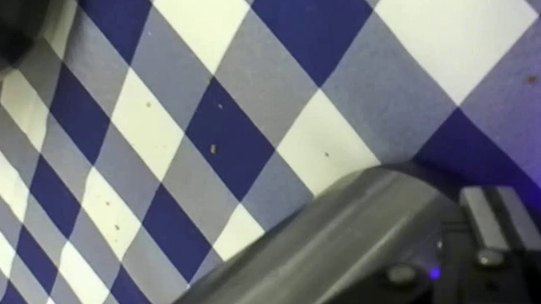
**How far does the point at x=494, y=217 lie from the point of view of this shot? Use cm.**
14.5 cm, roughly.

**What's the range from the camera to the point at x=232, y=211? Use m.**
0.316 m, roughly.

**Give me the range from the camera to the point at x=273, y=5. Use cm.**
Close to 25.3 cm.

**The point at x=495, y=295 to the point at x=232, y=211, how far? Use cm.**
I get 21.5 cm.

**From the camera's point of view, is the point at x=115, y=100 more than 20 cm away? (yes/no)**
yes

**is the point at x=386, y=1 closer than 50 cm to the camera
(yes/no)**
yes

